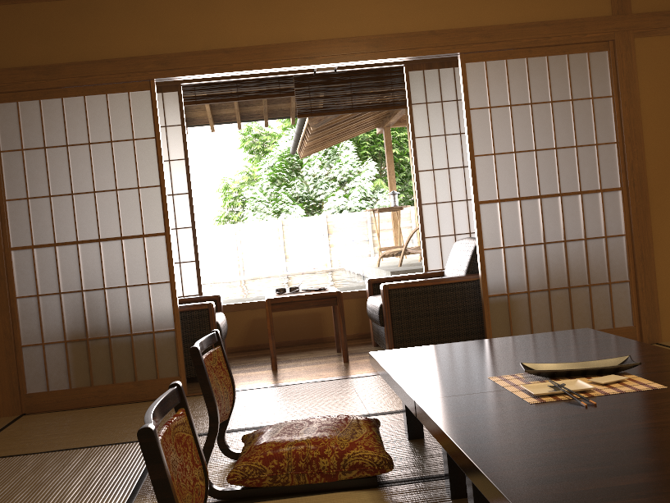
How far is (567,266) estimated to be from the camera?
4.65m

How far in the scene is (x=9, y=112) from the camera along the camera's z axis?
8023mm

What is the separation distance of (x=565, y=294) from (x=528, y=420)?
640 centimetres

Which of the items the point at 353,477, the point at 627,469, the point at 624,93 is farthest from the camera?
the point at 624,93

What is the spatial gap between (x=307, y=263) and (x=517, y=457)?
10.7 metres

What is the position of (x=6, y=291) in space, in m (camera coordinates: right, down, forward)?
(-1.97, 0.24, 4.30)

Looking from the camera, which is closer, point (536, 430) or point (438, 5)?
point (536, 430)

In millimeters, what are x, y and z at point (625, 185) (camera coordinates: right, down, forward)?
(1844, -417, 4675)

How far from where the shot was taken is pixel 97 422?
3922 millimetres

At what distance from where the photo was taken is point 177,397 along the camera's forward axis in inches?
71.0

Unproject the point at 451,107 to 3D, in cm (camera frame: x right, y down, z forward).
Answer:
(177, -219, 1111)

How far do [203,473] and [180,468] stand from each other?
183 millimetres

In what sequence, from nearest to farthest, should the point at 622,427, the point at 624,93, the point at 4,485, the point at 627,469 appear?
the point at 627,469, the point at 622,427, the point at 4,485, the point at 624,93

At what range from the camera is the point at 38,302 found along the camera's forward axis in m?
4.35

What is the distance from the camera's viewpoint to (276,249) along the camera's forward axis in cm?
1221

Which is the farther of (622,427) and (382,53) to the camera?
(382,53)

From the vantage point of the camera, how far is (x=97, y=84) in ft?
14.4

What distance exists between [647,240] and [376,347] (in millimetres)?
2074

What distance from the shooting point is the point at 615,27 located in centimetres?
462

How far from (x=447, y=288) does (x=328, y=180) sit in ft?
40.6

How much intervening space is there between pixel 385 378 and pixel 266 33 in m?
2.55

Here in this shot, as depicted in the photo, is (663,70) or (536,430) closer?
(536,430)

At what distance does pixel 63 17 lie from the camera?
4.33m
